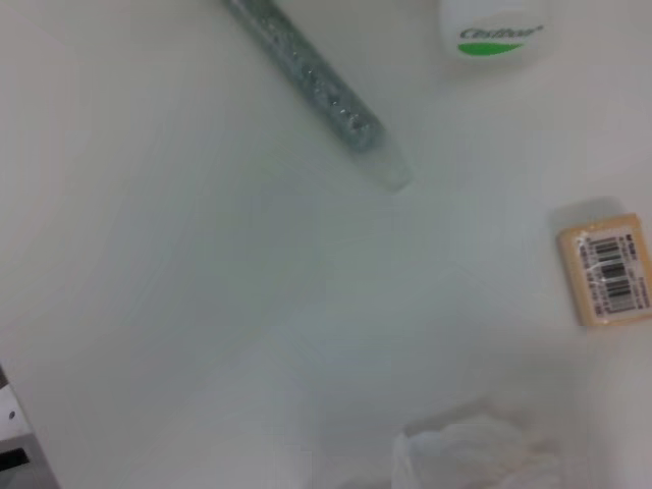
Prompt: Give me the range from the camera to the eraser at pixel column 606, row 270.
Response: About 186mm

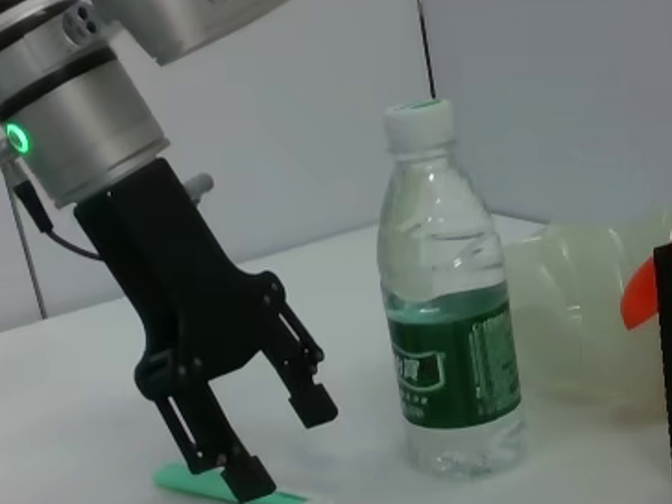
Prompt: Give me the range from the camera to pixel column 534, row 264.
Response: About 717mm

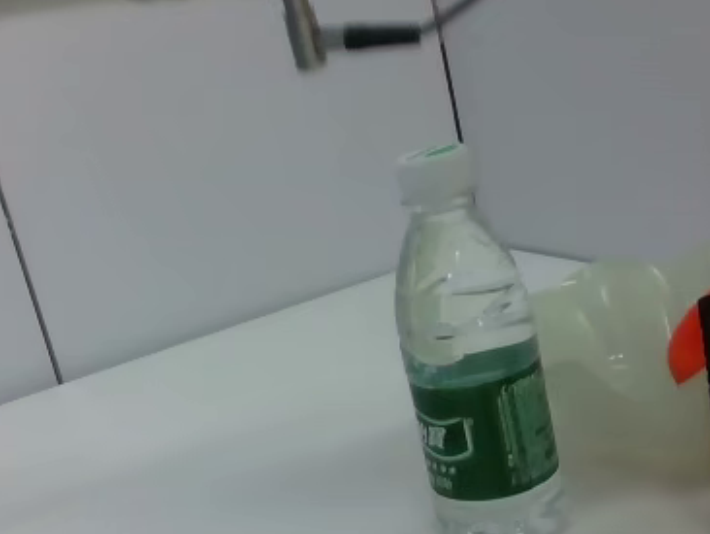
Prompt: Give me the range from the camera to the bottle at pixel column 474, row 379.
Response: About 503mm

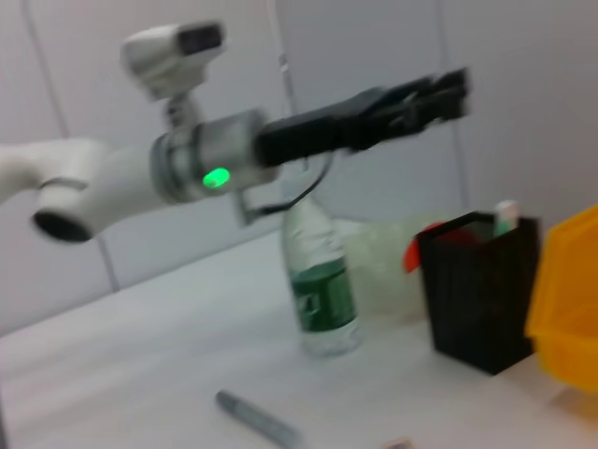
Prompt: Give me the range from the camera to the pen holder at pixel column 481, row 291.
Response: About 446mm

